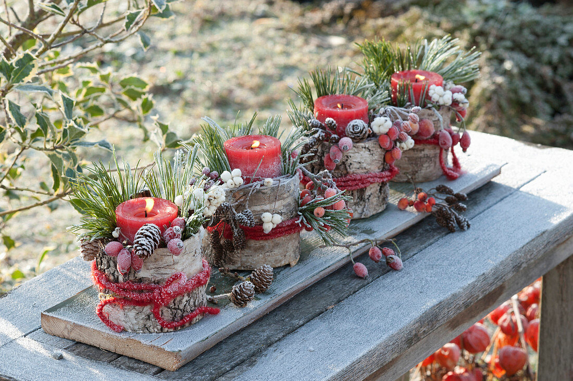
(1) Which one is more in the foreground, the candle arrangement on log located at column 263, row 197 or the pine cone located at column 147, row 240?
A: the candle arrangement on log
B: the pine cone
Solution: B
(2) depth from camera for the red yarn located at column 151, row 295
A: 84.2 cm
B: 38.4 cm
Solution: A
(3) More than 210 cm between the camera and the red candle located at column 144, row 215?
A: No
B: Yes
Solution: A
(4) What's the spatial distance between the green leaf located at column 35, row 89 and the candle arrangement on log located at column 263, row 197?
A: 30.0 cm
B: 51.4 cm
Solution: A
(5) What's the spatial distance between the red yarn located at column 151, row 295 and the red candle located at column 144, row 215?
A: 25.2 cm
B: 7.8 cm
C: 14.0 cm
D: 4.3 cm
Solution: B
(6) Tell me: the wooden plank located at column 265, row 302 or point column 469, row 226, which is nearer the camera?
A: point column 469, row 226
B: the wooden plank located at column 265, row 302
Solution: B
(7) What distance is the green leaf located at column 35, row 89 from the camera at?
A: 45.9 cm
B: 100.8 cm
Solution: B
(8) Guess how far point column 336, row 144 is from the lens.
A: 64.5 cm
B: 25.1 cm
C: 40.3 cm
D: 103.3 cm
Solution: D
